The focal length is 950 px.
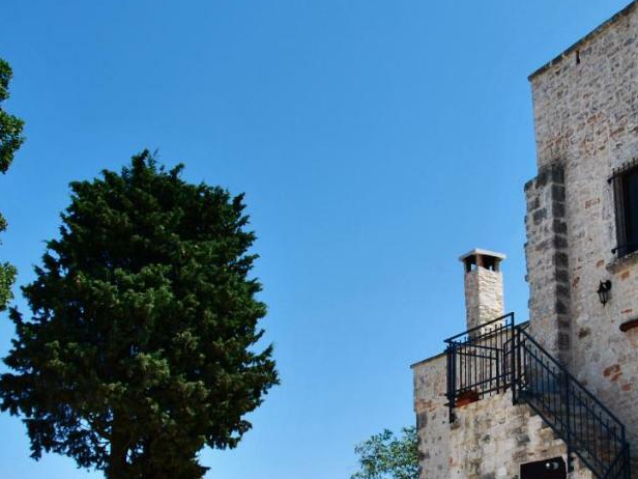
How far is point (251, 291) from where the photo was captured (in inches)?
835

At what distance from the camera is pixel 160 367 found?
18.2 metres

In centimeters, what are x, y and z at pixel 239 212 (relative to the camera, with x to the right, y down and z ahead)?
(-180, -61, 2232)

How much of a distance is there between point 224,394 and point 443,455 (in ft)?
17.3

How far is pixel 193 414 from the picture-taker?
18.4m

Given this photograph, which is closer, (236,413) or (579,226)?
(579,226)

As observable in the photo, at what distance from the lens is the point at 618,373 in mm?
12989

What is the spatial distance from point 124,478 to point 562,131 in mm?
10697

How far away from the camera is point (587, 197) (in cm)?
1430

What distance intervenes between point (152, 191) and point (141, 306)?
3.84 m

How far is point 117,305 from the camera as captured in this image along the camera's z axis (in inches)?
730

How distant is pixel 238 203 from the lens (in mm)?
22372

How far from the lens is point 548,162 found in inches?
600

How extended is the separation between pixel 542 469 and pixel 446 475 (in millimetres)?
3014

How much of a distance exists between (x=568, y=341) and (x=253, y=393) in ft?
26.2

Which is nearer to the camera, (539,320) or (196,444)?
(539,320)

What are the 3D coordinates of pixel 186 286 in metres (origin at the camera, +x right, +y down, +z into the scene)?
(-2.69, 0.99, 19.83)

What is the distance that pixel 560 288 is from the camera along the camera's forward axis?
14.2 meters

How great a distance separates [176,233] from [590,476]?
11.7 metres

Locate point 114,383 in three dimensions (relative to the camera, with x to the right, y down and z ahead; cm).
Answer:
(-383, 272, 1812)

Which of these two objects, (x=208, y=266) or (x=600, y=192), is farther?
(x=208, y=266)
